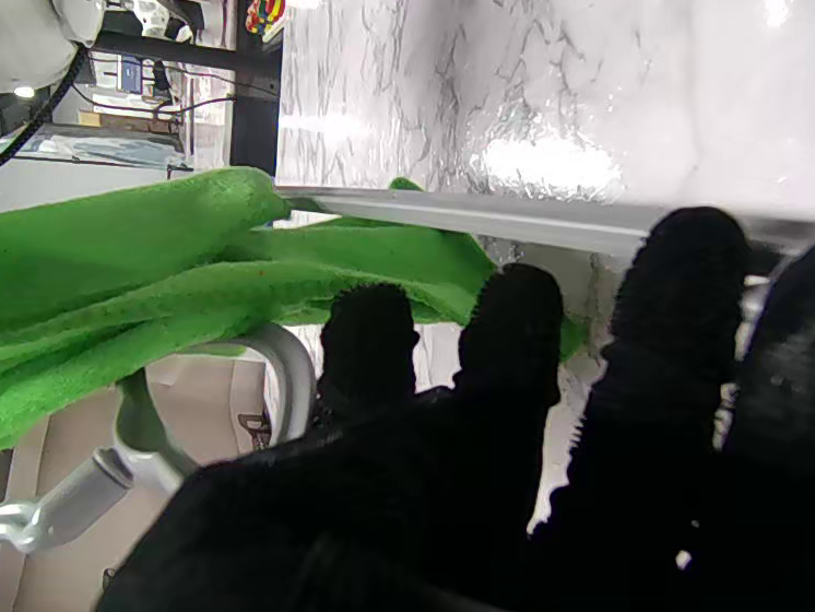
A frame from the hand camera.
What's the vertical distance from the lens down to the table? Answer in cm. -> about 15.8 cm
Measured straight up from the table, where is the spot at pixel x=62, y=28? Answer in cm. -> about 20.3 cm
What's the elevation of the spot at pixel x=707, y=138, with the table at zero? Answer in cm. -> about 0.0 cm
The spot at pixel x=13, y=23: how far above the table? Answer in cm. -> about 22.3 cm
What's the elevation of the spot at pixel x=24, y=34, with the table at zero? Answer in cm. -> about 21.9 cm
